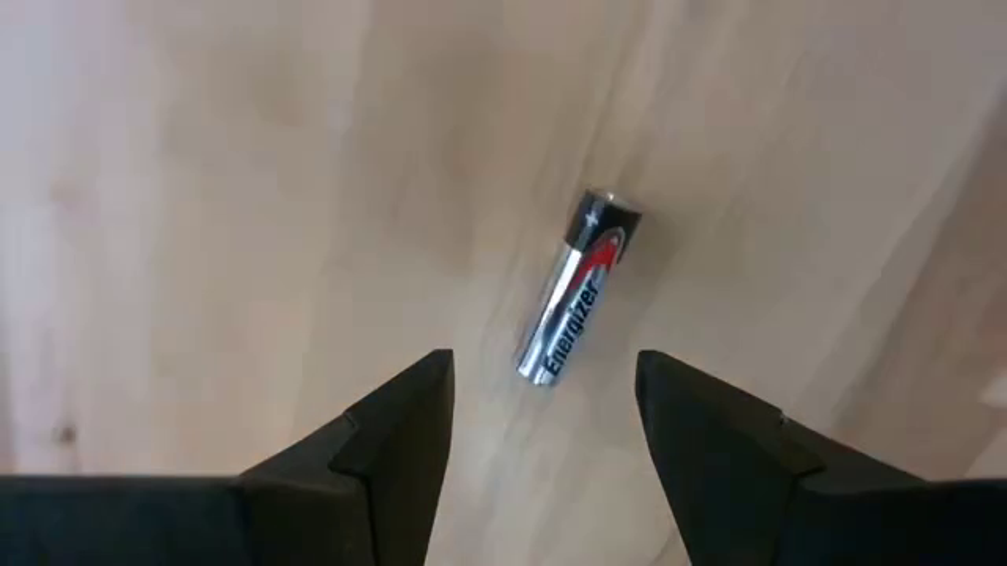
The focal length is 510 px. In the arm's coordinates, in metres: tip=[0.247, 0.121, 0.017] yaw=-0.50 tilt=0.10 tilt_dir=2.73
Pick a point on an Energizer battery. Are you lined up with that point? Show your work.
Energizer battery: at (576, 288)
Where the gripper would land: (555, 330)
Offset right in the image ≈ 0.005 m
Offset up in the image ≈ 0.012 m
Image right, in the arm's axes = (cos(yaw), sin(yaw)) = (cos(-0.50), sin(-0.50)) = (0.878, -0.479)
Image up, in the arm's axes = (-sin(yaw), cos(yaw)) = (0.479, 0.878)
Move = offset right × image right + offset up × image up = 0.005 × (0.878, -0.479) + 0.012 × (0.479, 0.878) = (0.010, 0.008) m
Goal = tip + move = (0.247, 0.121) + (0.010, 0.008) = (0.257, 0.129) m
Length of the move = √(0.010² + 0.008²) = 0.013 m
Lined up (within 0.02 m)? 0.013 < 0.02, so yes
